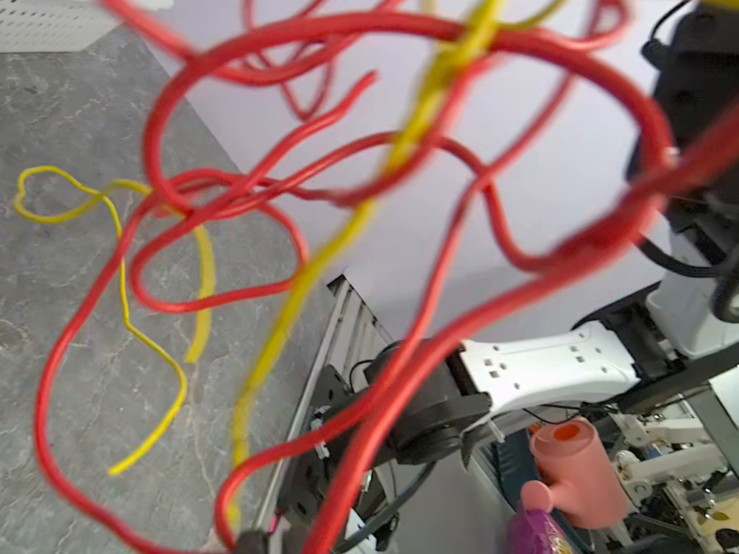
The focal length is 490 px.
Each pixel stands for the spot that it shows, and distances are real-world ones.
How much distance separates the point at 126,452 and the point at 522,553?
570mm

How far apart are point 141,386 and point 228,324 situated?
0.425 ft

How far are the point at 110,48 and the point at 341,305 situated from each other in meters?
0.417

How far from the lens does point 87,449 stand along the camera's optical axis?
0.260m

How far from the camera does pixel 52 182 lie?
1.105 feet

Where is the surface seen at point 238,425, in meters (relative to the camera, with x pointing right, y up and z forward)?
(-0.102, -0.108, 0.373)

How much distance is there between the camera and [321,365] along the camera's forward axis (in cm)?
55.8

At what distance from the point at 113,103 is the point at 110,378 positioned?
0.972 feet

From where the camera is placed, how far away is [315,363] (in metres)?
0.547

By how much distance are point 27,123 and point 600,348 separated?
0.538m

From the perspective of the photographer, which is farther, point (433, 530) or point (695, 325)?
point (433, 530)

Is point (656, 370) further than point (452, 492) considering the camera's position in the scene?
No

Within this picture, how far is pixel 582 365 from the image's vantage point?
19.59 inches

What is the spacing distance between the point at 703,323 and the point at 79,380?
48.3cm

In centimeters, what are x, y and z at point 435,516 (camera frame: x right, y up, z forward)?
(6.9, -25.6, 59.9)

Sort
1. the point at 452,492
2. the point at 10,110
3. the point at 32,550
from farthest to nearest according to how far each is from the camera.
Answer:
the point at 452,492 > the point at 10,110 > the point at 32,550

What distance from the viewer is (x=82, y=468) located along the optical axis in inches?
9.92

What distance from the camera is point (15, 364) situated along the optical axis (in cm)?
24.5

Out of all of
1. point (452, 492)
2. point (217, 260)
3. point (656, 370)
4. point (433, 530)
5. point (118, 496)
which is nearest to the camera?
point (118, 496)

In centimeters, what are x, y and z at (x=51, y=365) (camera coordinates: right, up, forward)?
(-18.2, -4.8, 25.5)

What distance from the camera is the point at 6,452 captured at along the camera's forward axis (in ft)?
0.724

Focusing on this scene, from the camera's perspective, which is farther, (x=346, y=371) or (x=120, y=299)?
(x=346, y=371)

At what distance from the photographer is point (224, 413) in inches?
14.87
